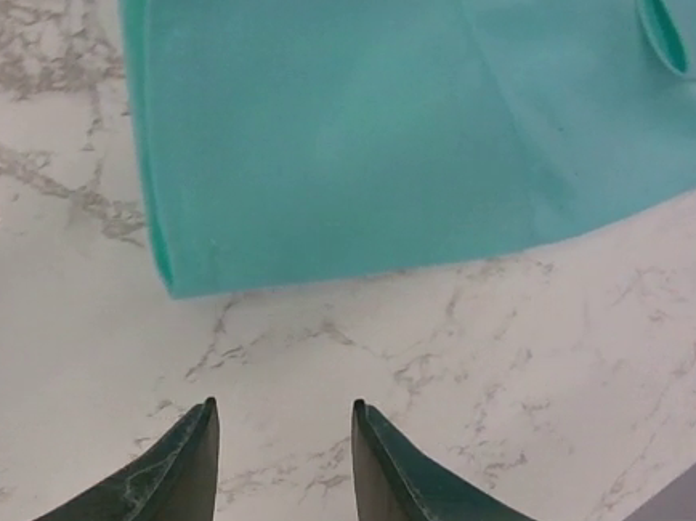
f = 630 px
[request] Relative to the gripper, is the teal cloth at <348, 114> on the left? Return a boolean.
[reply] false
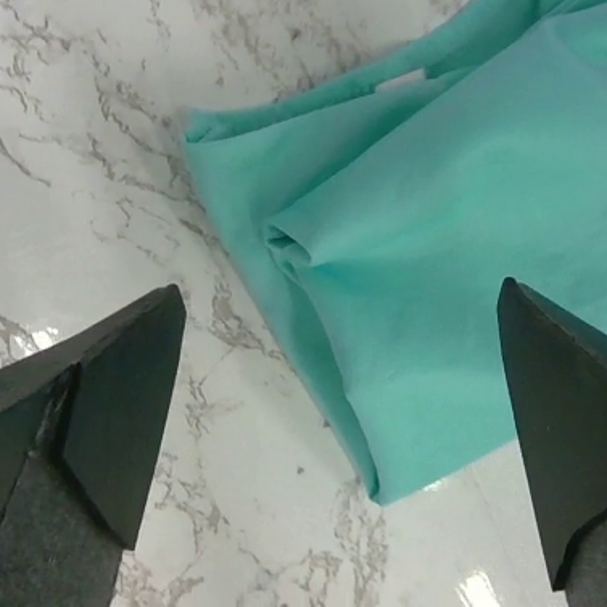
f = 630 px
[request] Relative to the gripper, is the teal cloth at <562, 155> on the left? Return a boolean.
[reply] false
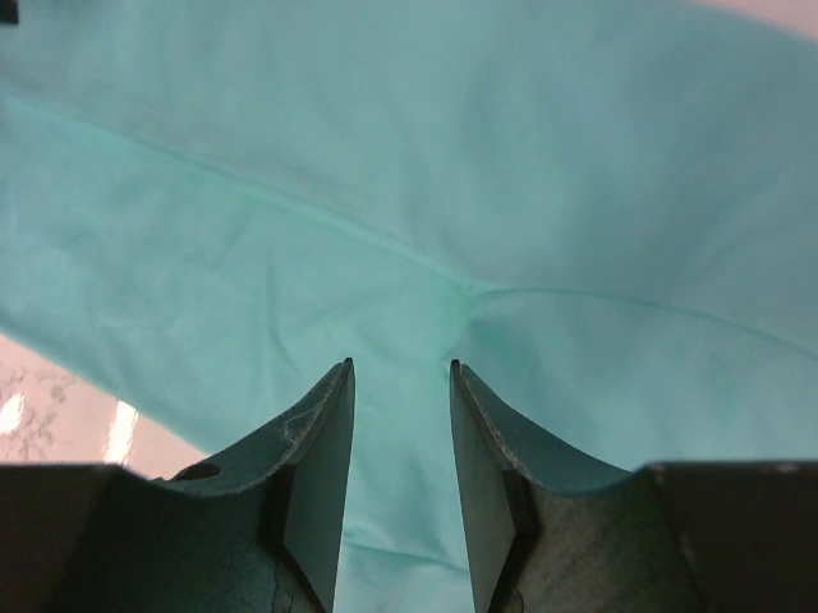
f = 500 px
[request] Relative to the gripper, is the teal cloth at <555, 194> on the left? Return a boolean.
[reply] false
